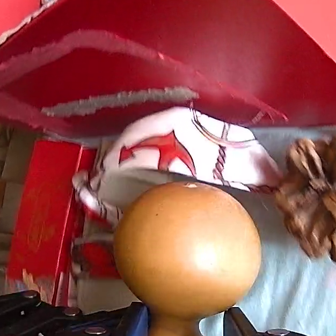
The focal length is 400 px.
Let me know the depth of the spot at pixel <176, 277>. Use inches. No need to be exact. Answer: 5 in.
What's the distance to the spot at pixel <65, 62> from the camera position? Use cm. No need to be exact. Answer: 15 cm.
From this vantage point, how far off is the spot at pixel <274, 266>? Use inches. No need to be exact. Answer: 7 in.
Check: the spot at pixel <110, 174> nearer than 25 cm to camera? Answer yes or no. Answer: Yes.
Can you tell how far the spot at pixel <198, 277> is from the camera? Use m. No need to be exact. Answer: 0.12 m.
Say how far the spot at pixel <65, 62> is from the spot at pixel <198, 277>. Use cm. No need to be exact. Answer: 9 cm.
